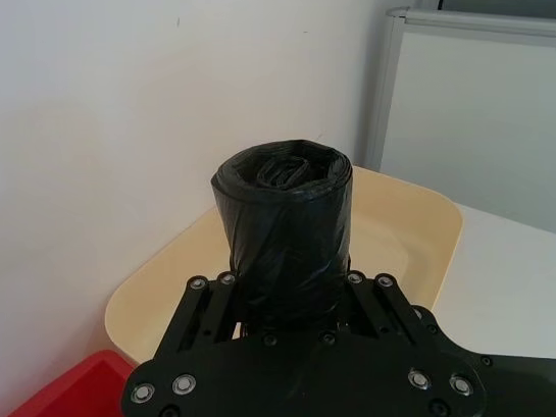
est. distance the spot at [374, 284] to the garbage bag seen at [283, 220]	2.2 in
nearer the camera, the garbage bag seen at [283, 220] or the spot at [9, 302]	The garbage bag seen at [283, 220]
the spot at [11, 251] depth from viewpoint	11.0 in
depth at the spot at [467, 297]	18.7 in
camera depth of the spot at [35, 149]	10.7 in
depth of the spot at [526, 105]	24.1 in
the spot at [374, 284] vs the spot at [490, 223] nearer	The spot at [374, 284]
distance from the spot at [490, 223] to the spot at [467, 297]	7.0 in
